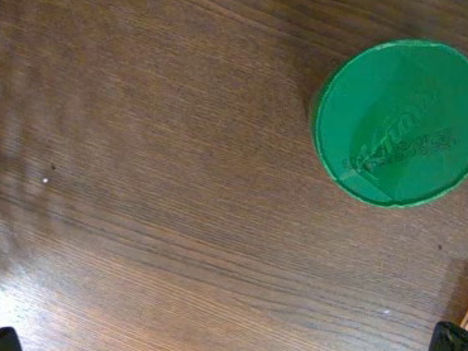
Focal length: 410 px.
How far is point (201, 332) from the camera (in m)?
0.29
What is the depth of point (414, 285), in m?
0.26
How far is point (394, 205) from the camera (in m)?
0.17
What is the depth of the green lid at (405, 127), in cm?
16.0
